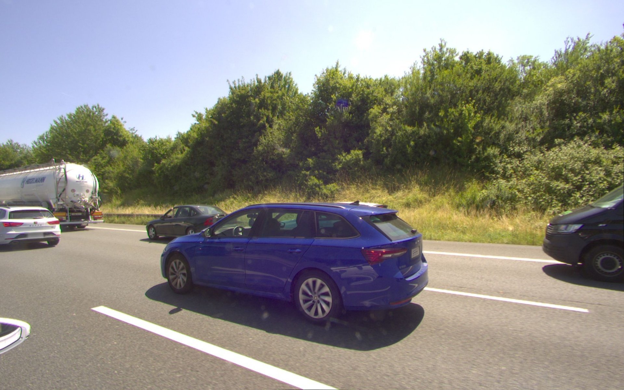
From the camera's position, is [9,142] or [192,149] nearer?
[192,149]

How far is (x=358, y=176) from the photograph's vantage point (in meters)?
22.2

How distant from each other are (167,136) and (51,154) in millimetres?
23425

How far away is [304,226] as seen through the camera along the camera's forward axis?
13.6ft

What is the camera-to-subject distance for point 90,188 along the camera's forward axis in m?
18.6

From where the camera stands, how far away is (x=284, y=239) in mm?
4199

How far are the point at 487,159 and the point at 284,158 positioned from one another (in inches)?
589

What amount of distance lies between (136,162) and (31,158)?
3497cm

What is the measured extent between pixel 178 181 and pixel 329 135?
1682 cm

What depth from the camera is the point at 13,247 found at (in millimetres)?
11072

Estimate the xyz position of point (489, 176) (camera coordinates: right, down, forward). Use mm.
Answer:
(9688, -1281, 17469)

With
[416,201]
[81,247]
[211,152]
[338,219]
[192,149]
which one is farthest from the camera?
[192,149]

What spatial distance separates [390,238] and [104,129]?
54149mm

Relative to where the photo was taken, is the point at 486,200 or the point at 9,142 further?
the point at 9,142

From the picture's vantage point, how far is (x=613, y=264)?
569 cm

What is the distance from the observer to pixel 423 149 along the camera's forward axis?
21.2 m

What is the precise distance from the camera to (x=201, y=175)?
30.7 metres

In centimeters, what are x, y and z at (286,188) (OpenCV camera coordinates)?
(-203, -91, 2485)

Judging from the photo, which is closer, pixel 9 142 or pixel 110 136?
pixel 110 136

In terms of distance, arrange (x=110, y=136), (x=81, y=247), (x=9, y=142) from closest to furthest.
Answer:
(x=81, y=247), (x=110, y=136), (x=9, y=142)

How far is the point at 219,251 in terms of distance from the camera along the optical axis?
4.72 m

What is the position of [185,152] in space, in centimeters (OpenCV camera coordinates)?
(-1250, -453, 3142)

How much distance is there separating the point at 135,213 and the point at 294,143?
13.7 m
